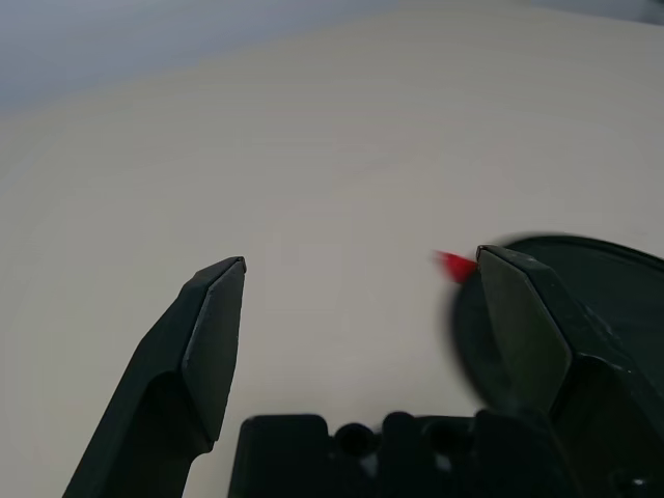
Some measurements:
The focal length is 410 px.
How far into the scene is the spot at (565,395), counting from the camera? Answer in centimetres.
approximately 7.8 centimetres
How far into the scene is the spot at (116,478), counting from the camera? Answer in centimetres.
approximately 6.1 centimetres
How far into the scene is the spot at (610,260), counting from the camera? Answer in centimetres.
approximately 31.2 centimetres
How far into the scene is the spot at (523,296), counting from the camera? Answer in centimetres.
approximately 9.4 centimetres
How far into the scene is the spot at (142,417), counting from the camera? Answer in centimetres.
approximately 7.0 centimetres
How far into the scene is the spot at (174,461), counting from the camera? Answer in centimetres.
approximately 8.0 centimetres
